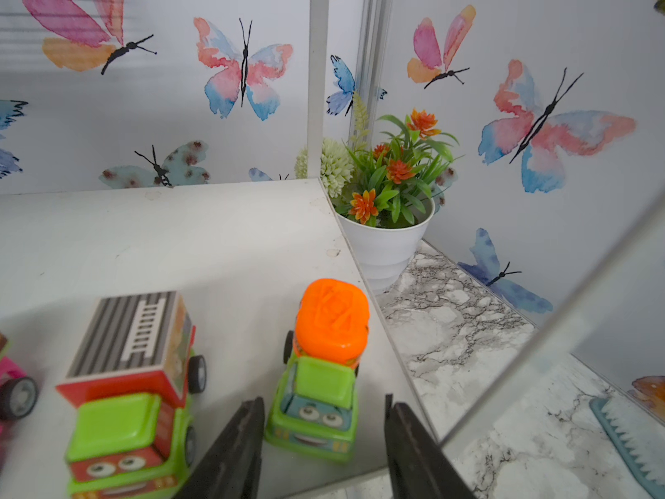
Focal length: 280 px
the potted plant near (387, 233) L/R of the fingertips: right
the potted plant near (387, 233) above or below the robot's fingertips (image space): above
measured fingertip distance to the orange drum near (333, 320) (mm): 31
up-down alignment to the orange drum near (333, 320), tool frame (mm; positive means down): -29
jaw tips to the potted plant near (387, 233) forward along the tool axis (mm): 180
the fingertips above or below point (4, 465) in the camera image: above
